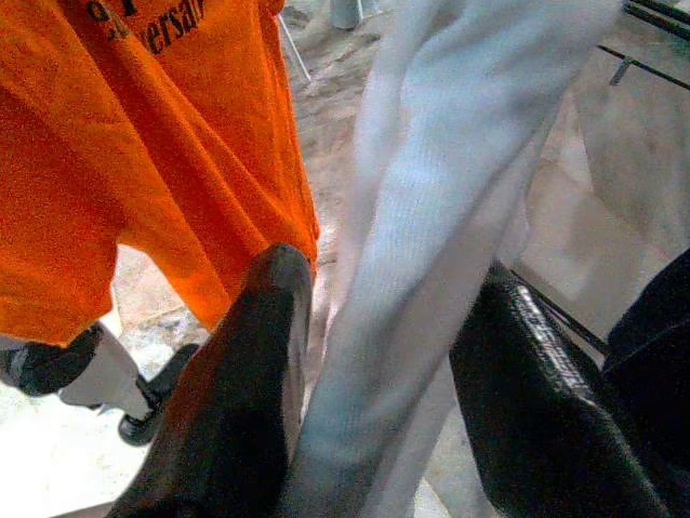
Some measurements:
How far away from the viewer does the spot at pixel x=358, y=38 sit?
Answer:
1124 mm
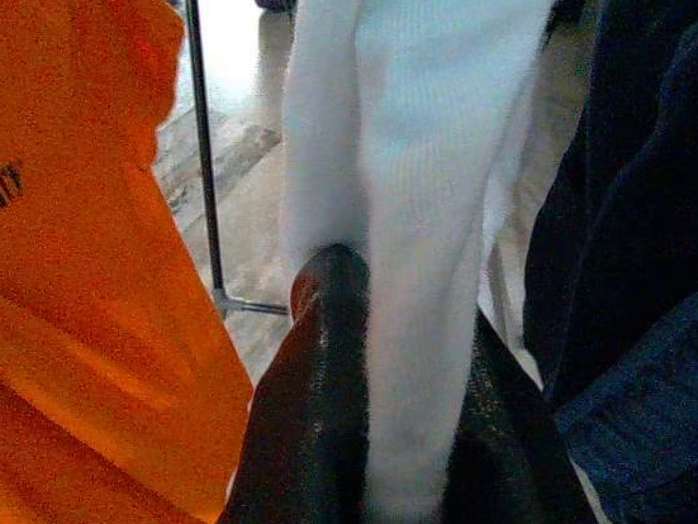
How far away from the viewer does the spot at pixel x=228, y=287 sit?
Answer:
946 mm
